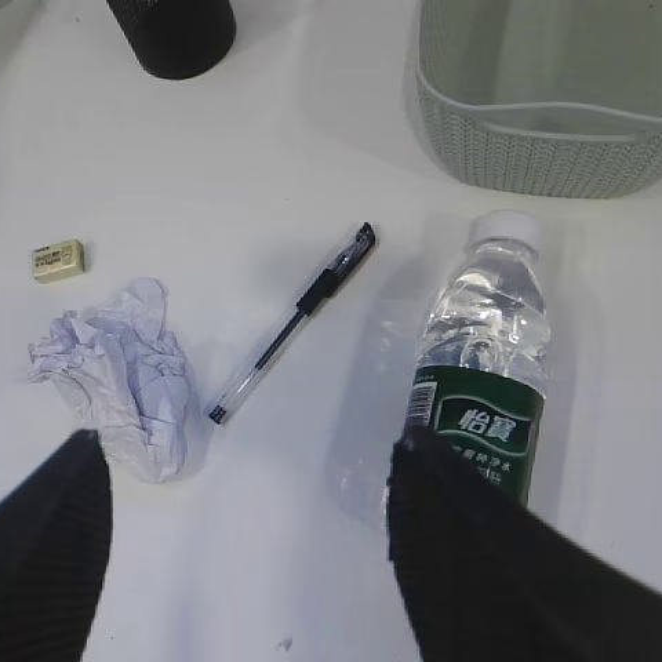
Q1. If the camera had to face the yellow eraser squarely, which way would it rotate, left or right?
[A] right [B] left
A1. B

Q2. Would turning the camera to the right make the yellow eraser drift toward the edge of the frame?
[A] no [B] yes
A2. B

